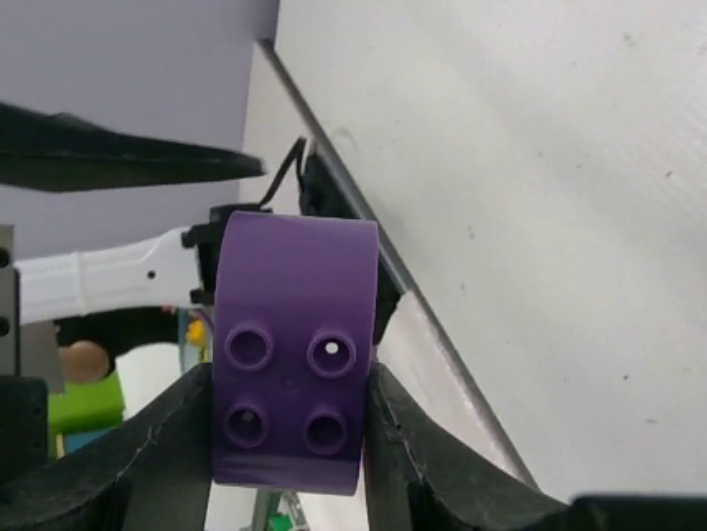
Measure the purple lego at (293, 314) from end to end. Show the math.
True size ≈ 5.6 cm
Endpoints: (283, 489), (300, 219)
Size in the image = √((300 - 283)² + (489 - 219)²) = 271 px
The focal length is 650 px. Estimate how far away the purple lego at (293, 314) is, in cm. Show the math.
Depth = focal length · true size / size in the image = 650 · 5.6 / 271 = 13.4 cm
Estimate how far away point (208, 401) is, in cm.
13.0
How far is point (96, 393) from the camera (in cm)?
249.5
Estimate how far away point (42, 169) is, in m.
0.142
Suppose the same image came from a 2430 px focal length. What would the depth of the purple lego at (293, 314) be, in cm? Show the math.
Depth = focal length · true size / size in the image = 2430 · 5.6 / 271 = 50.2 cm
